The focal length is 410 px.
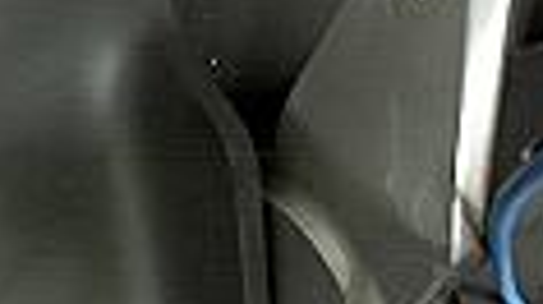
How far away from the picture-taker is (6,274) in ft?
0.457

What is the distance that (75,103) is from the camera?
0.488 ft

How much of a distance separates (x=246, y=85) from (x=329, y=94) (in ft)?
0.303

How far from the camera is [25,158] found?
0.141 meters

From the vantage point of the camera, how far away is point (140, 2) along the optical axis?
0.160 meters

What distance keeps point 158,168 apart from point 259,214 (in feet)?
0.142

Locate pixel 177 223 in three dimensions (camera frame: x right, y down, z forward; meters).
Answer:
(-0.036, 0.028, 0.157)

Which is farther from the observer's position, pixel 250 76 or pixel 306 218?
pixel 250 76

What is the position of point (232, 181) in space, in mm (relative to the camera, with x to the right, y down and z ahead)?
(-13, 10, 138)

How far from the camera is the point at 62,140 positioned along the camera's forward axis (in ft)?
0.482

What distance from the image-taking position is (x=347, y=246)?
13.2 cm

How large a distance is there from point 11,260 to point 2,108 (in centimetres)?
5.3

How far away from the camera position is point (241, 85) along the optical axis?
0.715 feet

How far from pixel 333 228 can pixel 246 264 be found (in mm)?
35

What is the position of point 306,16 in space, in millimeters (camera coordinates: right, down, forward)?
(19, -76, 237)

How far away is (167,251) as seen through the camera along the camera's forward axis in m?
0.162

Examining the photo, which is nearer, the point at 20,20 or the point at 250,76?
the point at 20,20

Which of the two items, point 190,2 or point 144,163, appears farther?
point 190,2

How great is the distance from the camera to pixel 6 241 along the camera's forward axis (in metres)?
0.139

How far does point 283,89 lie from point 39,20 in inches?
4.97

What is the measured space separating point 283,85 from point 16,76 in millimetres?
133
